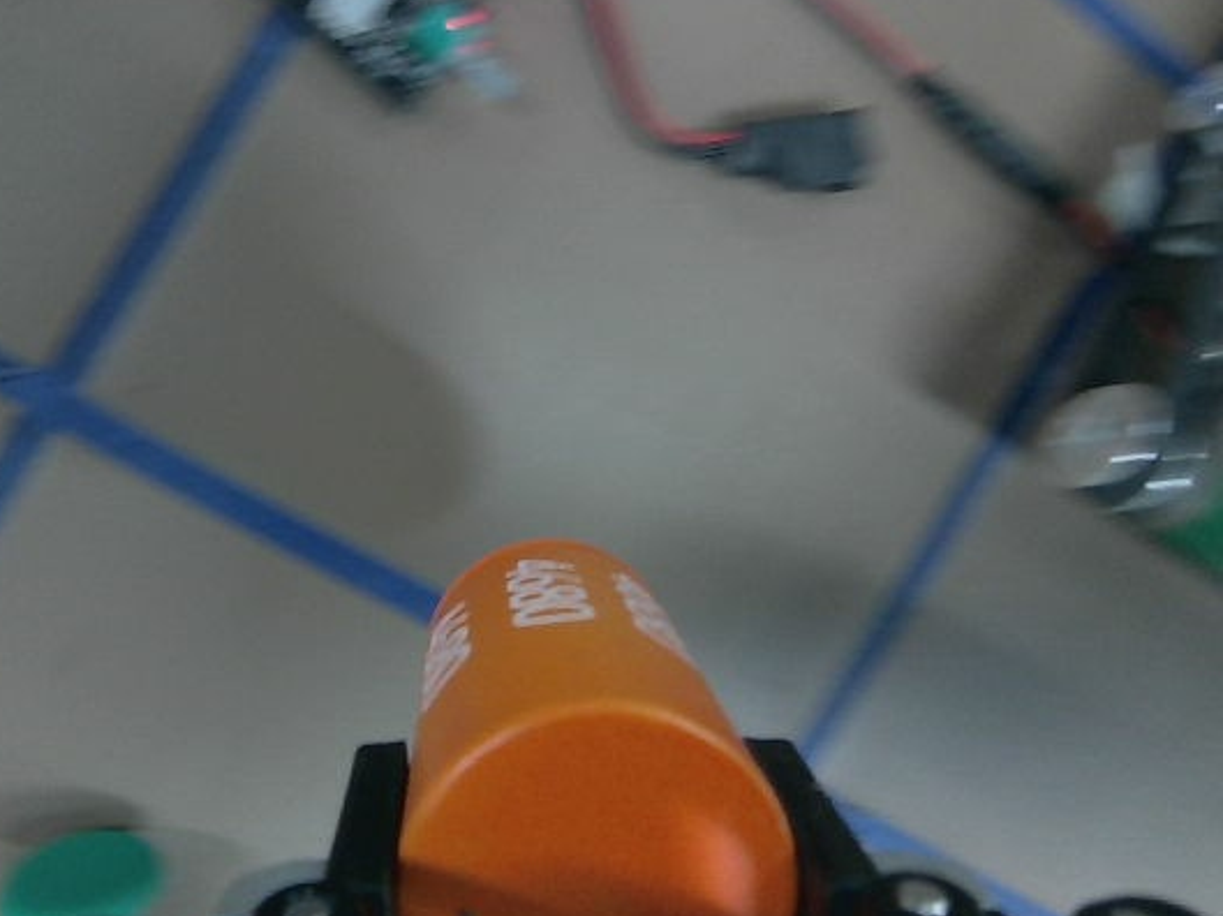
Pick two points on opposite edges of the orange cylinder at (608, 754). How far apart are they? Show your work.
Actual size ≈ 3.9 cm
Edges: (414, 754), (747, 754)
Apparent size = 747 − 414 = 333 px
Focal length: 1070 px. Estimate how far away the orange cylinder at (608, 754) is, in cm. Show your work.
Depth = focal length × actual size / apparent size = 1070 × 3.9 / 333 = 12.5 cm
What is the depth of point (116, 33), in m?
0.26
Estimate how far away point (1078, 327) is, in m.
0.32
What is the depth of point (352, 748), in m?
0.29
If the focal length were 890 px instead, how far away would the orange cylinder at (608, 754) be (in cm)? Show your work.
Depth = focal length × actual size / apparent size = 890 × 3.9 / 333 = 10.4 cm
